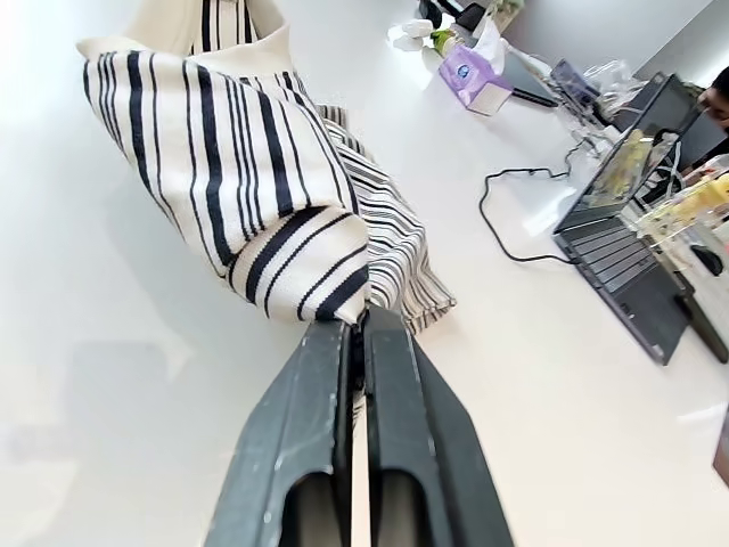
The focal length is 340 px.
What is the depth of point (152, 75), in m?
0.114
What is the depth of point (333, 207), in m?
0.108
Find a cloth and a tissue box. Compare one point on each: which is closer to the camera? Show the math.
Cloth: pixel (259, 173), depth ~ 11.4 cm
Tissue box: pixel (480, 88), depth ~ 63.1 cm
Depths: 11.4 < 63.1
Closer: cloth
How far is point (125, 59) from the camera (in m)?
0.115
